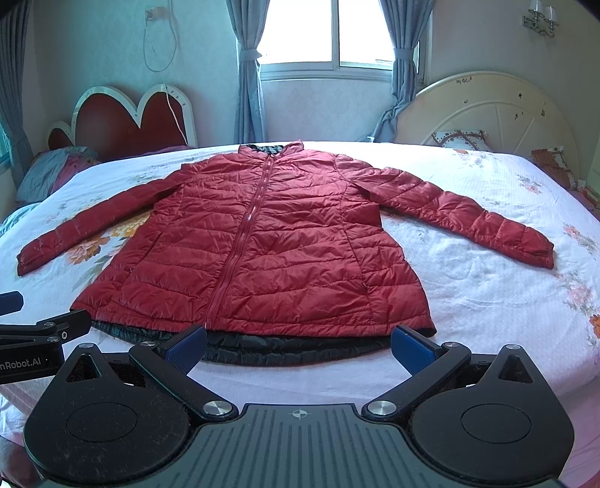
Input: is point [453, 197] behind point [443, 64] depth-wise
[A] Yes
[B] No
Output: [B] No
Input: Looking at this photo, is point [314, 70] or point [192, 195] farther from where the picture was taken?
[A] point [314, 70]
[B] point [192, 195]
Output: [A] point [314, 70]
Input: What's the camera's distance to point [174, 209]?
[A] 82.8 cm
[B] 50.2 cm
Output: [B] 50.2 cm
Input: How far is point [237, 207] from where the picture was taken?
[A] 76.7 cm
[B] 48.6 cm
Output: [B] 48.6 cm
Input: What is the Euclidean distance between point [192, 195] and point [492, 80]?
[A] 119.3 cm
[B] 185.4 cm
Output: [B] 185.4 cm
